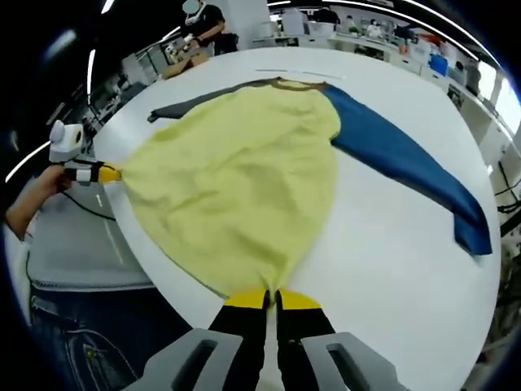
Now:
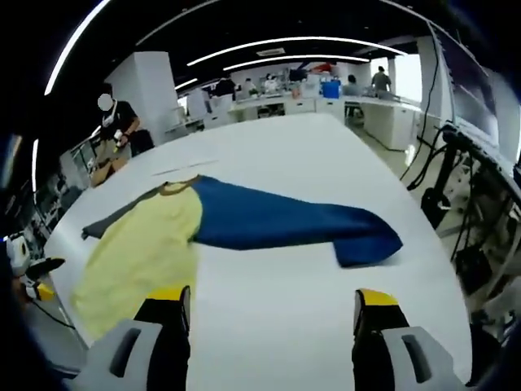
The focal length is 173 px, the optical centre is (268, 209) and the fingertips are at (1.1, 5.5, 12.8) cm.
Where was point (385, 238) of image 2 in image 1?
[483, 237]
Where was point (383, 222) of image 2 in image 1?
[485, 224]
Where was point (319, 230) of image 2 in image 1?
[450, 198]
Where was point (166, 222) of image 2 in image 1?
[290, 115]
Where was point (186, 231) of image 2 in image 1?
[323, 130]
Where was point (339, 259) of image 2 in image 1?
[455, 234]
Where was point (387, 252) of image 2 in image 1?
[481, 251]
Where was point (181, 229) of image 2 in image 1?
[317, 126]
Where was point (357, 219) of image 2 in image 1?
[472, 207]
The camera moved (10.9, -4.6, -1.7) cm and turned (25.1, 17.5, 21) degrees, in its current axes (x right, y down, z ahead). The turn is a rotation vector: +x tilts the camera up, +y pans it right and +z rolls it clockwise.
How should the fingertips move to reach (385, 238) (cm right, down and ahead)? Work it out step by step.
In image 1: (483, 237)
Lens distortion: too large to triangulate
Estimated depth ≈ 17.6 cm
Right of the camera ≈ 14.4 cm
Down from the camera ≈ 3.5 cm
Offset = (right, down, depth) - fingertips = (14.4, 3.5, 17.6) - (1.1, 5.5, 12.8) = (13.3, -2.0, 4.8) cm
Between the fingers? no
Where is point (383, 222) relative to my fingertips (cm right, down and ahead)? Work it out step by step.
In image 1: (485, 224)
Lens distortion: too large to triangulate
Estimated depth ≈ 19.3 cm
Right of the camera ≈ 15.2 cm
Down from the camera ≈ 1.8 cm
Offset = (right, down, depth) - fingertips = (15.2, 1.8, 19.3) - (1.1, 5.5, 12.8) = (14.1, -3.7, 6.5) cm
Between the fingers? no
